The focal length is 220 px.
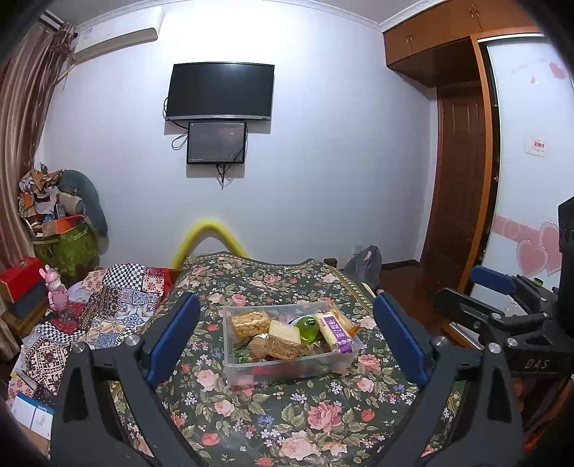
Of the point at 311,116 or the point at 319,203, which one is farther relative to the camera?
the point at 319,203

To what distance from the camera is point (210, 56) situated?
1.17 metres

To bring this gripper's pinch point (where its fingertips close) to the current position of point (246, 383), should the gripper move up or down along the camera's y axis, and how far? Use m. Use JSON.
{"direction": "down", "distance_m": 0.239}

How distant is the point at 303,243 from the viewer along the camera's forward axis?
181.5cm

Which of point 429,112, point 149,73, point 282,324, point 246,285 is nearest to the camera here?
point 282,324

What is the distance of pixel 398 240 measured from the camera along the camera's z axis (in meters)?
2.12

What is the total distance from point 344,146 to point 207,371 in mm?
1742

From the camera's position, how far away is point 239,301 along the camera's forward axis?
0.59 meters

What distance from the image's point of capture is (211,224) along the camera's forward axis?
5.039ft

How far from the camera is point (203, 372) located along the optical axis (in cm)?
33.9

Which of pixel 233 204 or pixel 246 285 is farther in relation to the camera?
pixel 233 204

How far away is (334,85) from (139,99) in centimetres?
152.1

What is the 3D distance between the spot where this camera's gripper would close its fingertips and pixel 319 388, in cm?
32.9

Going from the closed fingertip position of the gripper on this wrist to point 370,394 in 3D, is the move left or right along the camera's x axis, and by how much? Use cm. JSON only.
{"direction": "right", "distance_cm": 15.8}

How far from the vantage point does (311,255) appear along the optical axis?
187.2cm

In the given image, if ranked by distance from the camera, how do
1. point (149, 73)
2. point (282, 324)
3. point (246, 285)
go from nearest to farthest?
point (282, 324), point (246, 285), point (149, 73)

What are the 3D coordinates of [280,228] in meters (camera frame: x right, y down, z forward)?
(-0.056, -0.029, 1.721)

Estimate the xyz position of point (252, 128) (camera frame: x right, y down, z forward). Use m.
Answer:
(-0.252, -0.738, 1.433)

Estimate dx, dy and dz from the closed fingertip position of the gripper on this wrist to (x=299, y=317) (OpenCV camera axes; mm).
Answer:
(27, 167, 364)

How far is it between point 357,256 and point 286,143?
108.6 cm

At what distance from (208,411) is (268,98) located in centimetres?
162.9

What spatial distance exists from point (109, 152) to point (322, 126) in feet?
5.47

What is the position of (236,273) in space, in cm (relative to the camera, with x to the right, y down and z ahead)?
(-18.1, 14.9, 76.6)

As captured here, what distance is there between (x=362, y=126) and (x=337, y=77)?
0.48 meters

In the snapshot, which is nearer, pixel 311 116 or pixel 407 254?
pixel 311 116

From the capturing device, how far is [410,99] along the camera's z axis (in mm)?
1677

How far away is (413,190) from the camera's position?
1988 mm
